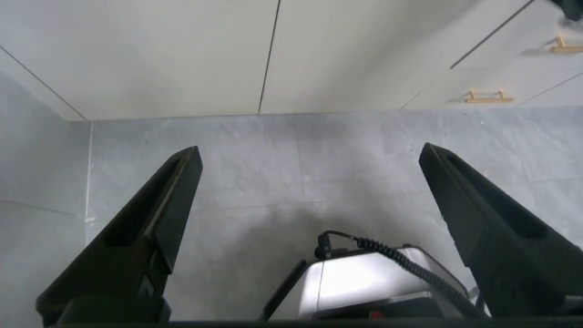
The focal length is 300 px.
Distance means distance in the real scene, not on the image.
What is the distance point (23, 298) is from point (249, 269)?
43.6 centimetres

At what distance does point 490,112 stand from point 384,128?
42.4cm

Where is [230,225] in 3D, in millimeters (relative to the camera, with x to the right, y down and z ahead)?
(-152, 153, 774)

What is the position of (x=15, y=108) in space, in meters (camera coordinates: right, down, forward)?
(-0.456, -0.098, 0.492)

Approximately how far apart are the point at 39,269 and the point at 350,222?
0.695 meters

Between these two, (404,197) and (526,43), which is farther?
(404,197)

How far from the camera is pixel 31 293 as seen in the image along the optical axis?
515mm

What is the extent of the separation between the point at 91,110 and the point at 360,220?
2.325ft

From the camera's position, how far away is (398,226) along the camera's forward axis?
33.59 inches

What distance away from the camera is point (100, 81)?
52.3cm

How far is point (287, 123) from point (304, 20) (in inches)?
17.25

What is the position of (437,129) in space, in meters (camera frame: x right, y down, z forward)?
(0.488, -0.122, 0.955)

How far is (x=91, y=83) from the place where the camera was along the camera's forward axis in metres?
0.525

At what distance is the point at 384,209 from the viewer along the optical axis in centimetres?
85.9

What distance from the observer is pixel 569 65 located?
67.3cm

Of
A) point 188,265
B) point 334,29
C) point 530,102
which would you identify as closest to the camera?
point 334,29

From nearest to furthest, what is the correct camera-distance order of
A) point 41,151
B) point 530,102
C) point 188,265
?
point 41,151 → point 188,265 → point 530,102

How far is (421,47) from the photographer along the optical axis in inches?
21.63

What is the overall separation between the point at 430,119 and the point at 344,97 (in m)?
0.412

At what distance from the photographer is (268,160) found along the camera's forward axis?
0.835 m

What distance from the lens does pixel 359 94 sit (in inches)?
27.93

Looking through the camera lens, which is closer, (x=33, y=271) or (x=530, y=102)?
(x=33, y=271)

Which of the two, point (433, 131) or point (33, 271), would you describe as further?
point (433, 131)
